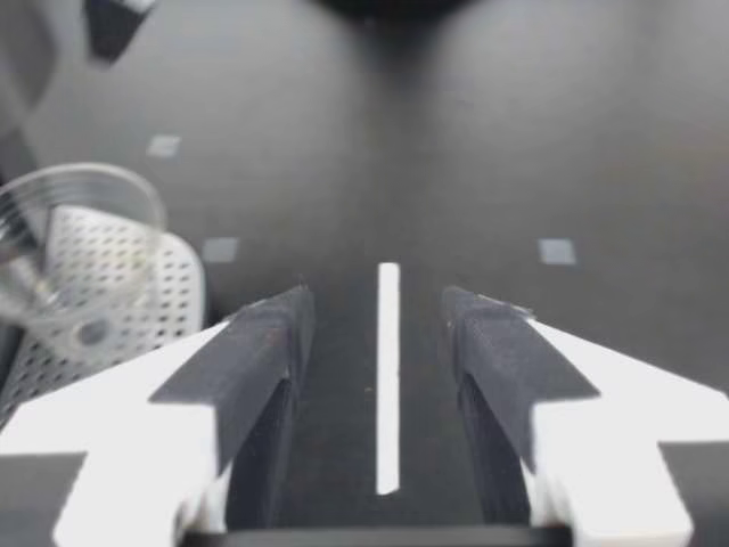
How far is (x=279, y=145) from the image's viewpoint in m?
0.491

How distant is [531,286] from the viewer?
0.423 m

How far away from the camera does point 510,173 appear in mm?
476

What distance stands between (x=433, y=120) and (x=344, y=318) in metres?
0.172

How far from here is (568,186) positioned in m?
0.469

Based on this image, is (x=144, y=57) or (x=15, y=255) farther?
(x=144, y=57)

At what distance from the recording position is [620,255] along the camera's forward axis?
1.432 ft

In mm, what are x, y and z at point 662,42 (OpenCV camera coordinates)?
(210, -174, 555)

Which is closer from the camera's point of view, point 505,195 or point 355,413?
point 355,413

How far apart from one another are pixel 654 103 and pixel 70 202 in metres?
0.394

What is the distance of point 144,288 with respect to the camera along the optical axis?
1.274 ft

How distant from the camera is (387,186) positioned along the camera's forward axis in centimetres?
47.0

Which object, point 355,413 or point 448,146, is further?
point 448,146

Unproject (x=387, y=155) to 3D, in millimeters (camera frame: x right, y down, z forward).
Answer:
(1, -76, 485)

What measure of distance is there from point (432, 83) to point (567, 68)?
0.102m

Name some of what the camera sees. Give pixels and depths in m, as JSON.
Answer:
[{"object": "white strip", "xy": [387, 376], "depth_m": 0.389}]

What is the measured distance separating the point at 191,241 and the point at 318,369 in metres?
0.121

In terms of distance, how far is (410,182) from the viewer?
471 millimetres
